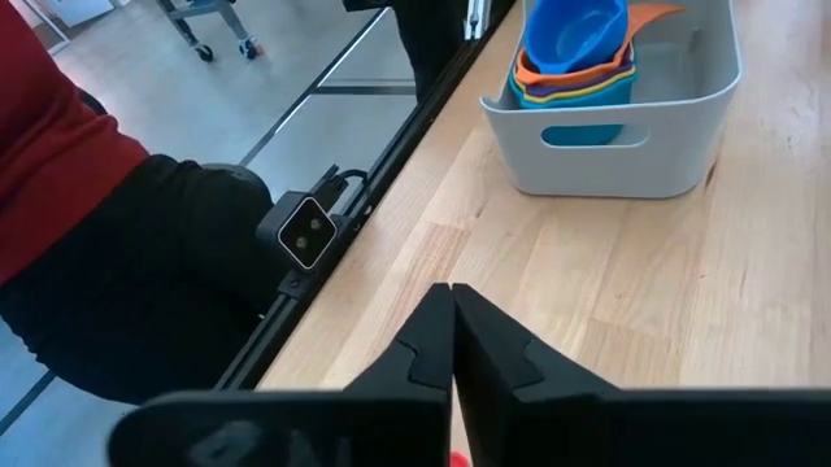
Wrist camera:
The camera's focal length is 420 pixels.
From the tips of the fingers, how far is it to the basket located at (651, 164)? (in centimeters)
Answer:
19.3 cm.
